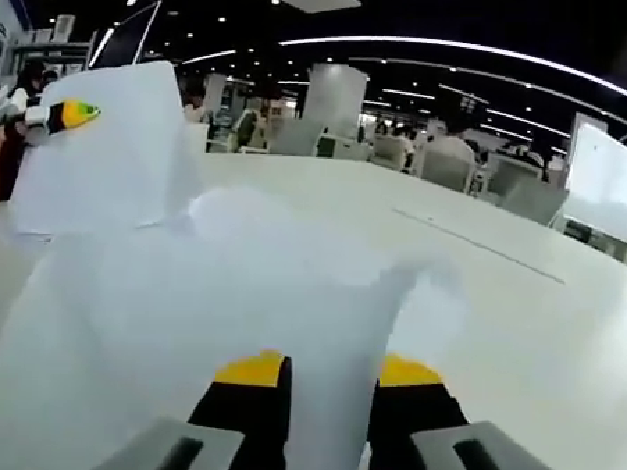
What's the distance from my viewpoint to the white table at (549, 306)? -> Somewhere near 22.6 cm.
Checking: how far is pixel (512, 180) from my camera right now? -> It's about 172.5 cm away.
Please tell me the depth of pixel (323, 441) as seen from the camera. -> Around 9.2 cm.
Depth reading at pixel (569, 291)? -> Maybe 26.9 cm.
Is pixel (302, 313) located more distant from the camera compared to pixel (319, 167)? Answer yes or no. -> no
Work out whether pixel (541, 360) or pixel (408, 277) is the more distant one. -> Pixel (408, 277).
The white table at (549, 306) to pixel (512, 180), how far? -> Roughly 196.0 cm.
